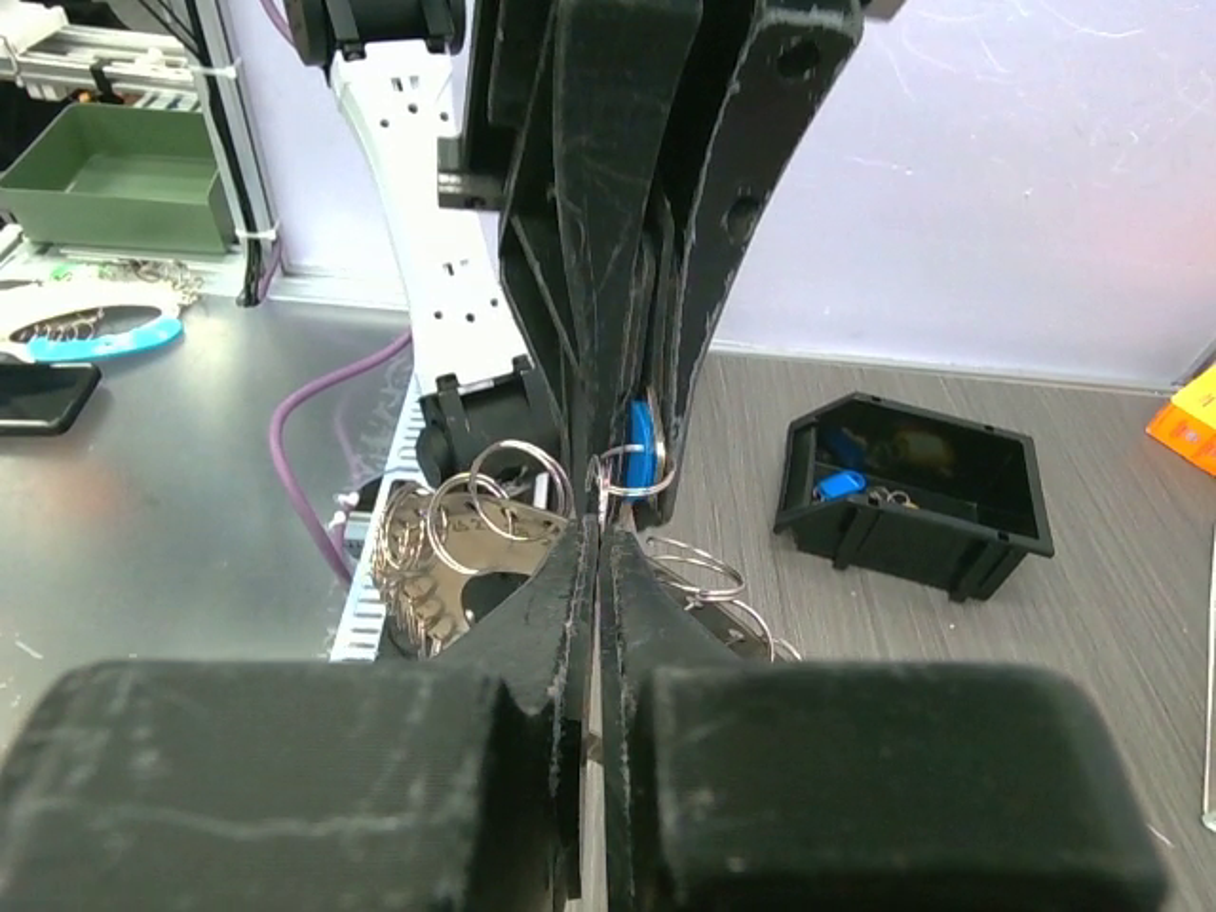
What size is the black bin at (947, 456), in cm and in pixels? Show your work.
Real size: about 18.8 cm
Edge pixels: (786, 464), (1049, 533)
Apparent size = sqrt((1049 - 786)^2 + (533 - 464)^2) = 272 px
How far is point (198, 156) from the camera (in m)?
0.85
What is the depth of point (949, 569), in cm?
53.6
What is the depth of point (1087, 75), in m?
0.61
